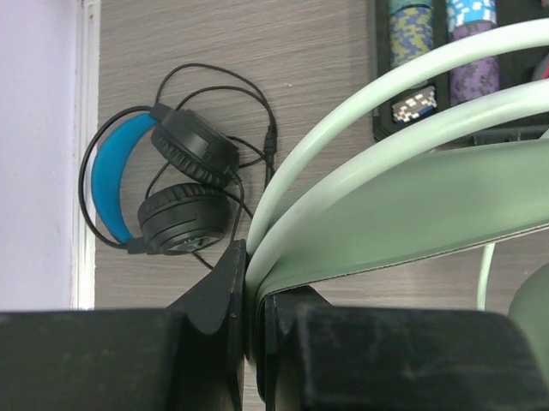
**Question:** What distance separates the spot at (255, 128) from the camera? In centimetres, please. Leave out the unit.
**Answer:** 45.4

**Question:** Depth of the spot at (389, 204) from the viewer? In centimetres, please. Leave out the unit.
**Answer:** 9.9

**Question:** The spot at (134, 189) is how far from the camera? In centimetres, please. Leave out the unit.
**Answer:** 49.2

